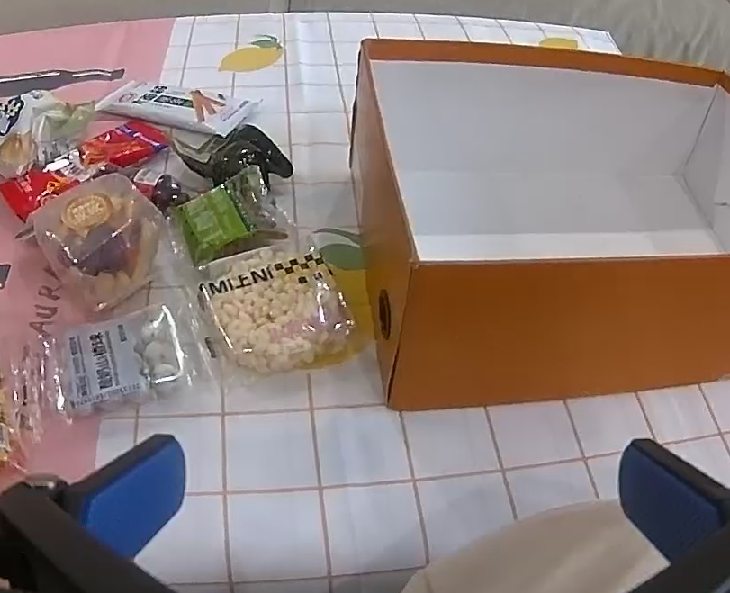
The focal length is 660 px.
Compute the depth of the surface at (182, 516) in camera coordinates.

It's 32.1 cm away.

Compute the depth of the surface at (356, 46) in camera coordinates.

It's 64.9 cm away.

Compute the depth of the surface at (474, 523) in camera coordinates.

It's 33.1 cm away.

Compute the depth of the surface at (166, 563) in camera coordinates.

It's 30.4 cm away.

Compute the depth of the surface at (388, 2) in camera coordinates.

It's 74.6 cm away.

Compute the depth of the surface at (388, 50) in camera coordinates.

It's 42.0 cm away.

